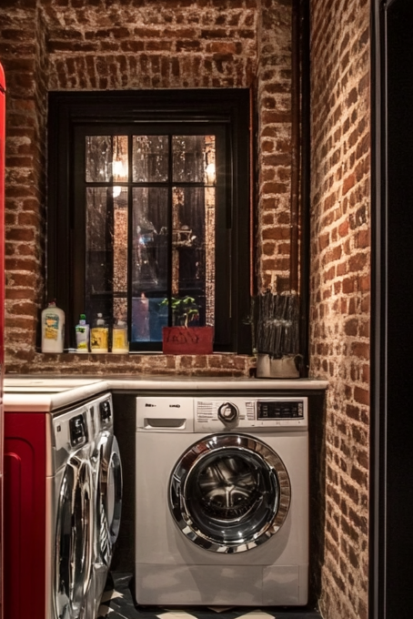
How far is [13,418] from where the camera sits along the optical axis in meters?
1.56

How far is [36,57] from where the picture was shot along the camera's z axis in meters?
3.28

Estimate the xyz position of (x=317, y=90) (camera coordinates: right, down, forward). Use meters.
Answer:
(0.52, -1.06, 3.04)

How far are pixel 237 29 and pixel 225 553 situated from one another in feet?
9.27

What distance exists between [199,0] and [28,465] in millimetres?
2886

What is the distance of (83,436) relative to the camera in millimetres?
1957

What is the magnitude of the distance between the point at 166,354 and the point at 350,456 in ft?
4.39

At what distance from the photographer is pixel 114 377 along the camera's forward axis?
10.2 feet

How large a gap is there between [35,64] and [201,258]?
143 centimetres

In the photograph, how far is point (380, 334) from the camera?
6.49ft

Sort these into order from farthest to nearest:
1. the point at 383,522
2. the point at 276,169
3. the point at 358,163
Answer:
the point at 276,169 > the point at 358,163 > the point at 383,522

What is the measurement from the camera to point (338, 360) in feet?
8.32

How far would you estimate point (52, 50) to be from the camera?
3497 mm

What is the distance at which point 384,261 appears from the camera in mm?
1977

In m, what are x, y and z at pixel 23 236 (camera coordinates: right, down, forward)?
(-1.02, -0.40, 3.23)

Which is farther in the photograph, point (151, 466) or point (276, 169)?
point (276, 169)

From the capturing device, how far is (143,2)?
3.43m

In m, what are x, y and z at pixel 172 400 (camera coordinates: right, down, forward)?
(-0.16, 0.42, 2.73)

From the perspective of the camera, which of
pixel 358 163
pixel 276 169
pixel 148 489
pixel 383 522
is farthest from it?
pixel 276 169

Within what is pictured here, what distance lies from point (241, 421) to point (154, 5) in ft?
7.82

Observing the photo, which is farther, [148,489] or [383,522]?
[148,489]

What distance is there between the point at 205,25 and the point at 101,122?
2.61 feet
